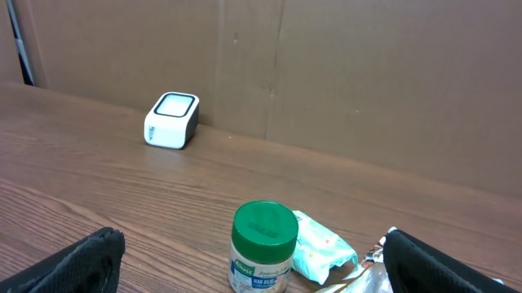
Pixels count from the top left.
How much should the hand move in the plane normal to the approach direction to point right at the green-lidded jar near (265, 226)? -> Right 0.6 centimeters / down 10.3 centimeters
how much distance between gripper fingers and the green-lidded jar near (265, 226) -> Roughly 16.2 centimeters
